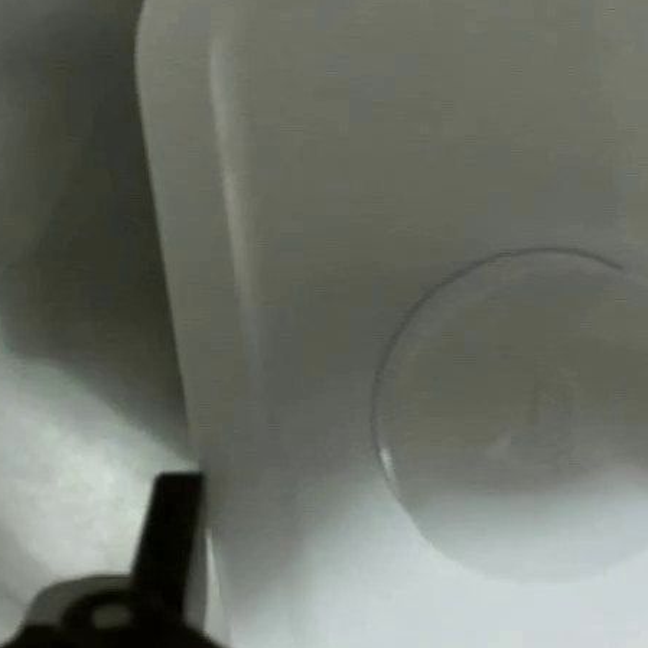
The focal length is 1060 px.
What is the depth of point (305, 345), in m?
0.175
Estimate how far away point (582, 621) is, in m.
0.191
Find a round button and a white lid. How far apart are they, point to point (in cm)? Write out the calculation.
Round button: pixel (543, 397), depth: about 17.9 cm
White lid: pixel (505, 75), depth: about 16.9 cm
Difference across the image: about 5.2 cm
Depth difference = 17.9 - 16.9 = 1.0 cm
Straight-line distance = sqrt(difference across the image^2 + depth difference^2) = sqrt(5.2^2 + 1.0^2) = 5.3 cm
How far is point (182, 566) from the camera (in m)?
0.128
